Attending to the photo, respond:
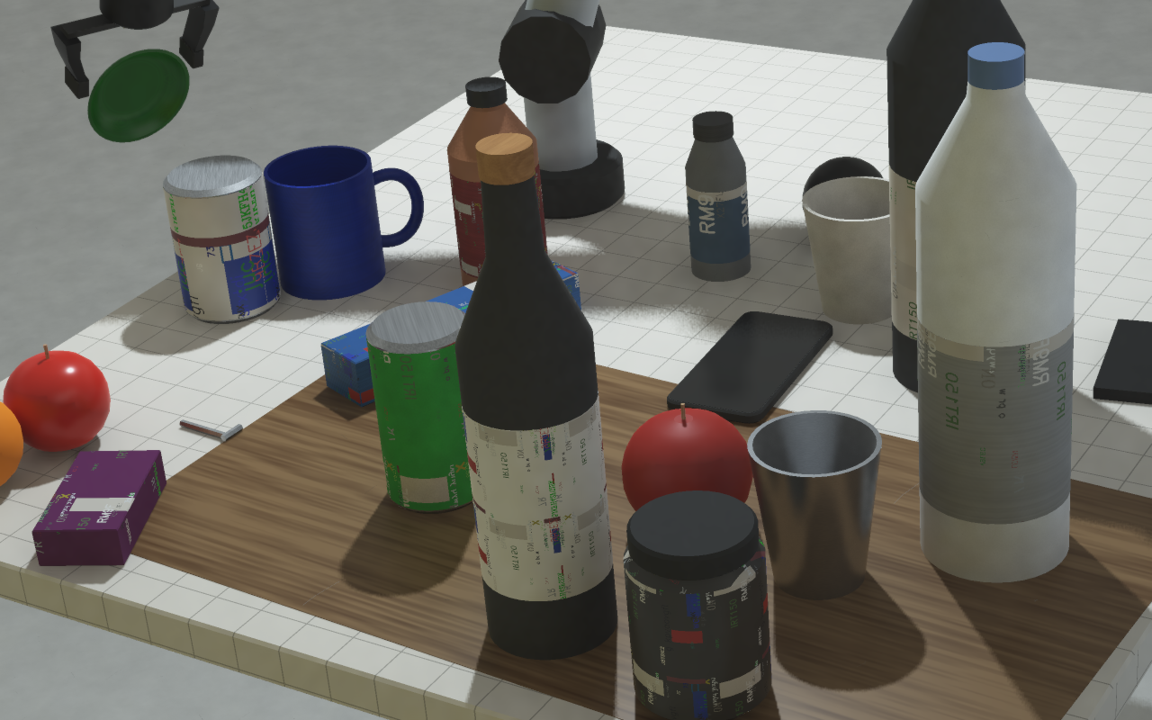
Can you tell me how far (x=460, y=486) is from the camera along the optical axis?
145.0 centimetres

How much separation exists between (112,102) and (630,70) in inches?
19.58

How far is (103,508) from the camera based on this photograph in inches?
56.95

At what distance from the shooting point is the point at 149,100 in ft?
6.36

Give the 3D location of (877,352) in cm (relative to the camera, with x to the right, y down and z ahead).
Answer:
(21.1, -0.5, 160.6)

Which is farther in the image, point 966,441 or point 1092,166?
point 1092,166

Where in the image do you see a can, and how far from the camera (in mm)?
(222, 238), 1695 mm

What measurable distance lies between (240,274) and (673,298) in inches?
12.73

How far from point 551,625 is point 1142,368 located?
483 millimetres

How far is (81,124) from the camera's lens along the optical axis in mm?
4385

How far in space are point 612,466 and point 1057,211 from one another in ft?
1.24

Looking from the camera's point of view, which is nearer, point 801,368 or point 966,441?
point 966,441

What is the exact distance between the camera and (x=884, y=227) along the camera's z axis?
1.60 meters

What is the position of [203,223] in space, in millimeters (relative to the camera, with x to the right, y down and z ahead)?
(-274, -100, 1689)

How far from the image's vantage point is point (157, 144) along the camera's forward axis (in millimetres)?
4260

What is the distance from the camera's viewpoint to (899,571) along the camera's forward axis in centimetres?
135.8

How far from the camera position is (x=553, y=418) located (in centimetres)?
123.6

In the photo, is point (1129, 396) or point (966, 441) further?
point (1129, 396)

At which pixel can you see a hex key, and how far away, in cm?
(211,431), 157.2 cm
